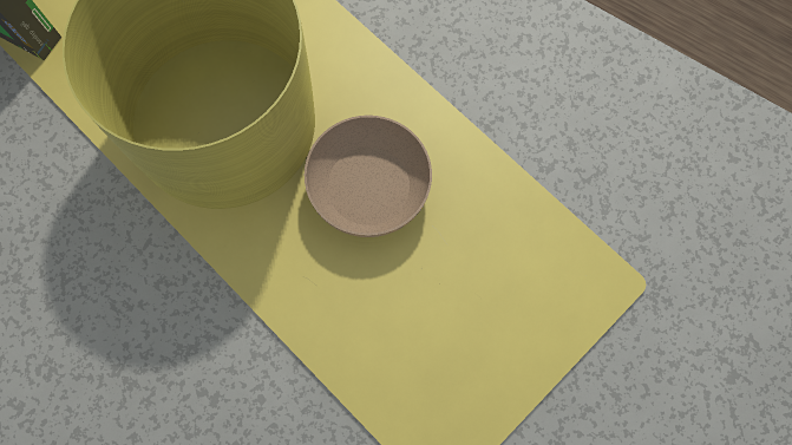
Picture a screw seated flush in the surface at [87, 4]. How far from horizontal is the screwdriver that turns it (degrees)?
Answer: about 0°
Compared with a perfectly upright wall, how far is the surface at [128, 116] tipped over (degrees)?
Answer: about 3°
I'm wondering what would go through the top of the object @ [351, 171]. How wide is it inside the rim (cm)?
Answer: about 9 cm
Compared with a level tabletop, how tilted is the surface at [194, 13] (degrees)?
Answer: about 88°
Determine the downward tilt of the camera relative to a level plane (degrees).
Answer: about 72°
